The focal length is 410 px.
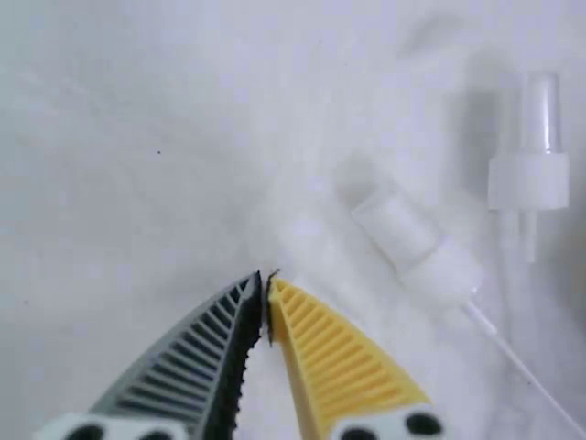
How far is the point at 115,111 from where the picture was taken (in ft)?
0.45

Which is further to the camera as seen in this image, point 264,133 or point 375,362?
point 264,133

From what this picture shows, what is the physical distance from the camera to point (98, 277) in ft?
0.46

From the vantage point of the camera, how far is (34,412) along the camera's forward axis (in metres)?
0.14

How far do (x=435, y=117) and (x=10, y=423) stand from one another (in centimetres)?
17.6

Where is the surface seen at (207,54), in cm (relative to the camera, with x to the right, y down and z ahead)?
(-2.9, -5.5, 13.7)

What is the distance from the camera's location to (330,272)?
14.0 centimetres

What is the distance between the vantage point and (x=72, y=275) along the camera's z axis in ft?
0.45

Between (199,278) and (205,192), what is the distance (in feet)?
0.10

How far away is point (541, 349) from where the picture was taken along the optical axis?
5.57 inches

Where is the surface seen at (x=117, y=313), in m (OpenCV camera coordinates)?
(-0.059, 0.031, 0.139)

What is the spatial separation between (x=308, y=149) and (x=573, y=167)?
0.293 feet

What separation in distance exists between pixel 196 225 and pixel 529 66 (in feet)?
0.41

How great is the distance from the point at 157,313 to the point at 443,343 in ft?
0.32

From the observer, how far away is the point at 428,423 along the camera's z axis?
7.7cm

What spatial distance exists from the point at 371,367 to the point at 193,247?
0.07m

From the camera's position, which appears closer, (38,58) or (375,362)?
(375,362)

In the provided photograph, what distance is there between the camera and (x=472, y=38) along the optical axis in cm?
13.8

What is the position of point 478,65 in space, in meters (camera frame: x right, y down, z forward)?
(0.061, -0.052, 0.138)

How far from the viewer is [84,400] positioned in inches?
5.48
